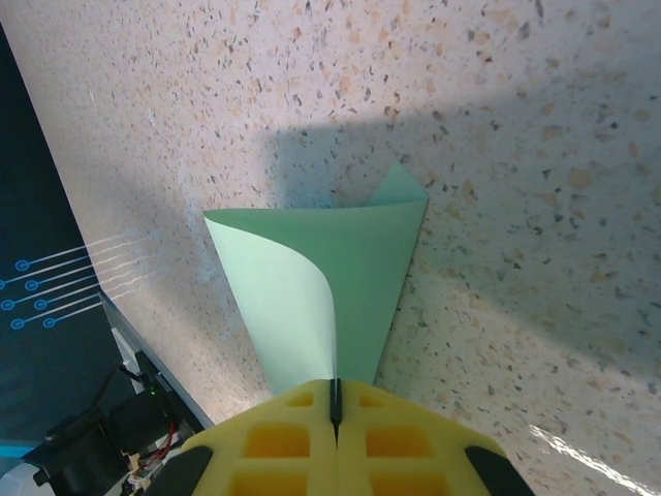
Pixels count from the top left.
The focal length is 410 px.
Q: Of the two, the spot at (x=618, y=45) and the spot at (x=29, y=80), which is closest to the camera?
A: the spot at (x=618, y=45)
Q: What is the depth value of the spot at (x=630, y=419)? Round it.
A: 3 inches
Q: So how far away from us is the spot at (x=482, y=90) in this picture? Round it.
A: 3 inches
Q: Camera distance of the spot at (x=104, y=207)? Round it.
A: 17 inches
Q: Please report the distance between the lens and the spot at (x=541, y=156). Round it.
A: 3 inches
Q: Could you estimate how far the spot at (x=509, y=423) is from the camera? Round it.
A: 4 inches
